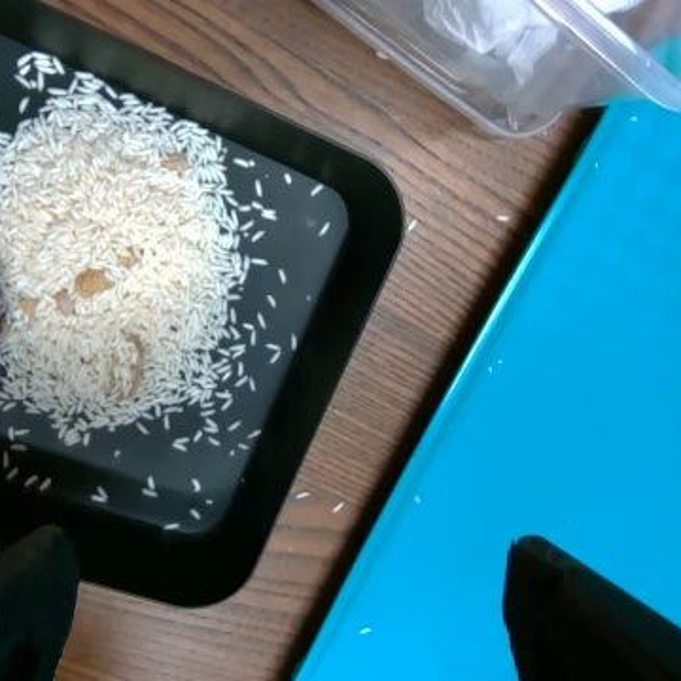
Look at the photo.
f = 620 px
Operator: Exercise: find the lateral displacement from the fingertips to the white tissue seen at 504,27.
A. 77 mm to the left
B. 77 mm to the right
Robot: B
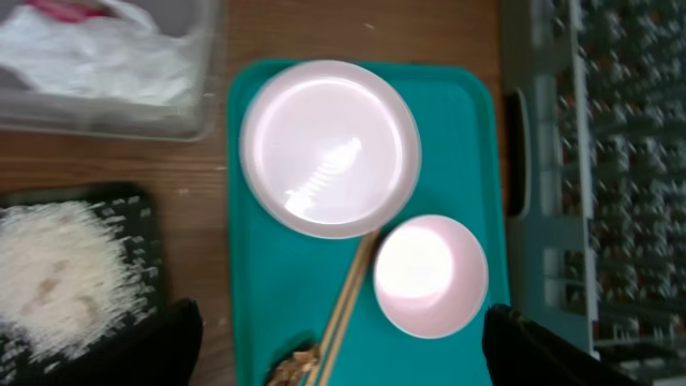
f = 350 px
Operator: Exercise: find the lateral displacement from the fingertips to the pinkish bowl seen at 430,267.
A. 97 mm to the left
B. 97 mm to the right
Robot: B
